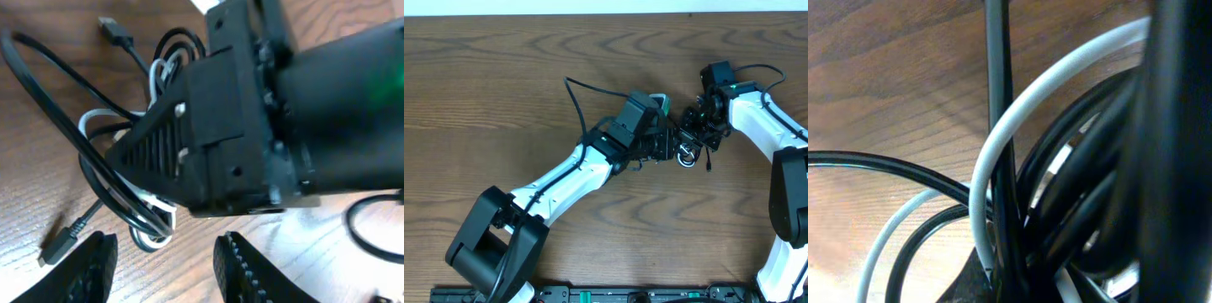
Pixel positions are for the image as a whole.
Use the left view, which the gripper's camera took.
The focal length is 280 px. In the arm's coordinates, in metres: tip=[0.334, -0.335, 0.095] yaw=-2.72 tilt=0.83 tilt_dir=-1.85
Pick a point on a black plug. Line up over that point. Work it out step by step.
Black plug: pixel (59, 246)
Going straight down, the gripper lands at: (73, 219)
Gap right in the picture ~ -0.008 m
Gap up in the picture ~ -0.016 m
Picture right, in the arm's axes = (cos(yaw), sin(yaw)) = (cos(-2.72), sin(-2.72)) = (-0.912, -0.409)
Picture up, in the arm's axes = (-sin(yaw), cos(yaw)) = (0.409, -0.912)
Move = gap right * picture right + gap up * picture up = -0.008 * (-0.912, -0.409) + (-0.016) * (0.409, -0.912) = (0.001, 0.018) m
New position = tip + move = (0.334, -0.335) + (0.001, 0.018) = (0.335, -0.317) m
Length of the move = sqrt(0.001**2 + 0.018**2) = 0.018 m
Lined up already (within 0.02 m)? 0.018 < 0.02, so yes
